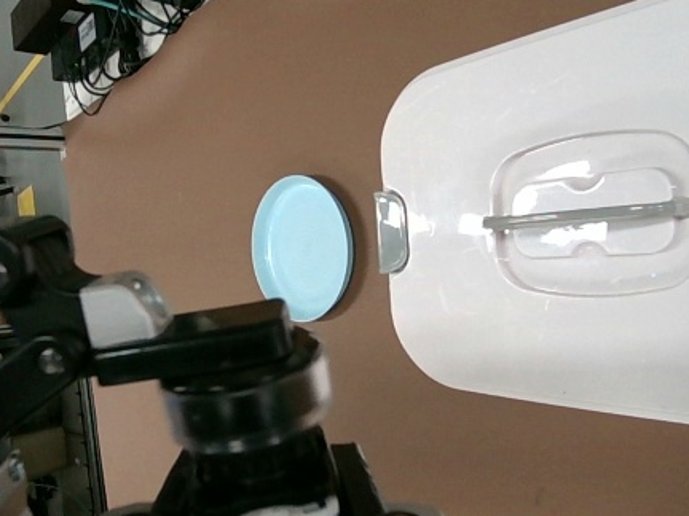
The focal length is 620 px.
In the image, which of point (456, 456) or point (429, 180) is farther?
point (456, 456)

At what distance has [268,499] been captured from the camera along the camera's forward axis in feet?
0.40

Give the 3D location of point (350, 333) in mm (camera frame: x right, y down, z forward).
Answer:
(6, 90, 735)

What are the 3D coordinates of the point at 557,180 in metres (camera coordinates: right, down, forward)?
(0.131, -0.048, 0.387)

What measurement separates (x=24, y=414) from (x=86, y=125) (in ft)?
4.08

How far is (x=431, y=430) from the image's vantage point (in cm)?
65.7

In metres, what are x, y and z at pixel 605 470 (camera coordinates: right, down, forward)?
(0.219, 0.180, 0.531)

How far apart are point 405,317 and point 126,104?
84.2cm

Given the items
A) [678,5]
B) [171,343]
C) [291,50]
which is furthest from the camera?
[291,50]

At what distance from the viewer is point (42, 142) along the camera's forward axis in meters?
1.34

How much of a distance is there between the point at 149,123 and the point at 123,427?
58.7cm

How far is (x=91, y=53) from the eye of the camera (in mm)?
1148

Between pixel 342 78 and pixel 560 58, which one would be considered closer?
pixel 560 58

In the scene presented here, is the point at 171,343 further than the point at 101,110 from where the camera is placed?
No

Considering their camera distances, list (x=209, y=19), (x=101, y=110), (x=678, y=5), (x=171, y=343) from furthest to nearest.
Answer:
(x=101, y=110) → (x=209, y=19) → (x=678, y=5) → (x=171, y=343)

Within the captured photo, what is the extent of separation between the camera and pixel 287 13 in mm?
780

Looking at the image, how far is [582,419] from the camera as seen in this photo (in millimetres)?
541

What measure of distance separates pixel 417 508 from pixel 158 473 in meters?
1.07

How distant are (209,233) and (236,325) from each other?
83.0 cm

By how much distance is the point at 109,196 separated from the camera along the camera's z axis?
1.19 meters

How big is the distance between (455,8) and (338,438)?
1.655 feet

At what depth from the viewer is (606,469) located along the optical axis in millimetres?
530

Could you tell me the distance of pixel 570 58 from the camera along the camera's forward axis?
376 mm
